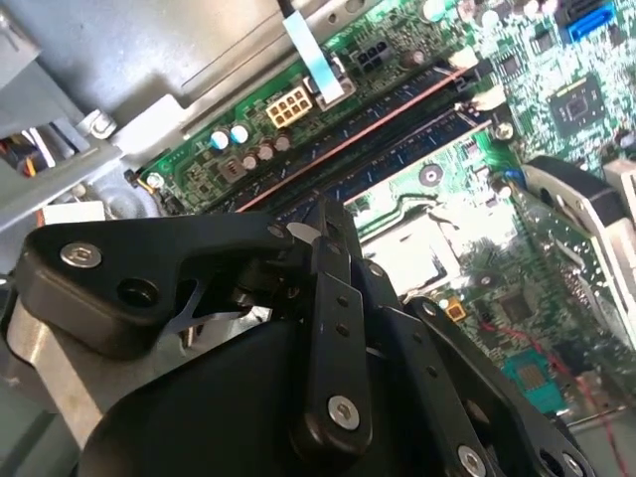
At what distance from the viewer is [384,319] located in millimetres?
96

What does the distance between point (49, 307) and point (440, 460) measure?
0.068 m

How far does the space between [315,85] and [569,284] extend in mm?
152

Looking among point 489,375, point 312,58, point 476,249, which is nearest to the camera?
point 489,375

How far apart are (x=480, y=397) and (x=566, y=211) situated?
9.8 cm

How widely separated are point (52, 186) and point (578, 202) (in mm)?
193

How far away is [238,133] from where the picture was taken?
179mm

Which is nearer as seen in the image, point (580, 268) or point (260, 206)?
point (580, 268)

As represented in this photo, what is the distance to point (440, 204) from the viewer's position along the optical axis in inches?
7.97

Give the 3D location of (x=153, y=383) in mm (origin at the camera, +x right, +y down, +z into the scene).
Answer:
(-25, 23, 61)

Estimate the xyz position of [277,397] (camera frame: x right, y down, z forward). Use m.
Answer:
(-0.007, 0.028, 0.068)

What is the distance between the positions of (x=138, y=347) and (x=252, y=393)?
21 millimetres

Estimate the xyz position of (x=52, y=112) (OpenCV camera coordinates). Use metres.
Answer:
(-0.119, -0.056, 0.174)

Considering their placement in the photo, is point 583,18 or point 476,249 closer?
point 583,18

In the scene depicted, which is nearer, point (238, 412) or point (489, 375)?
point (238, 412)

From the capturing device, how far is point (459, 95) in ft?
0.580

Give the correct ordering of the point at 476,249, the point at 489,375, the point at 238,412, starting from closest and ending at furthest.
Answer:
the point at 238,412 < the point at 489,375 < the point at 476,249

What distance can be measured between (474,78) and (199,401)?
0.519ft

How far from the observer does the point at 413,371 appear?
79 mm

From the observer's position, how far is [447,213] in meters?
0.207

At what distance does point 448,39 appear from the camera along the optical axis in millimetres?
168

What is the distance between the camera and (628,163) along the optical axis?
0.609 feet

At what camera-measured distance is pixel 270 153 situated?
0.588ft
